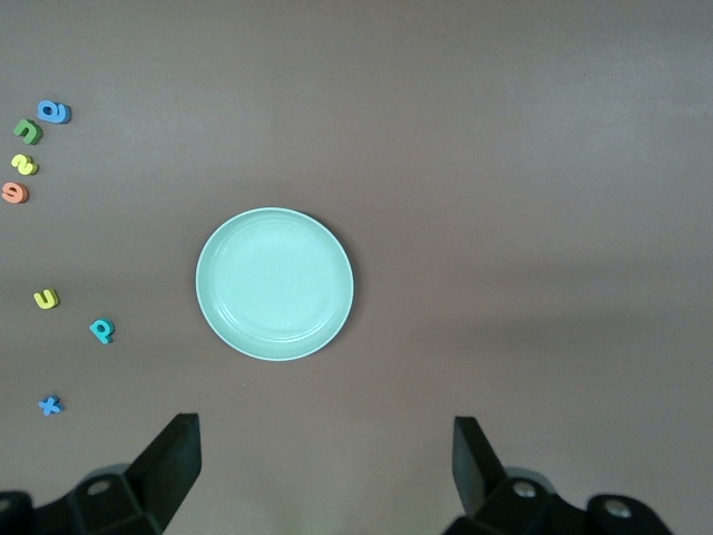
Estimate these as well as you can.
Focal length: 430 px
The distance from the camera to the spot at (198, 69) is 512 mm.
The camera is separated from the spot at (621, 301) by 560 mm.
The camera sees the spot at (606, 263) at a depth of 550 mm.
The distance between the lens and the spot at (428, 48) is 502 mm.
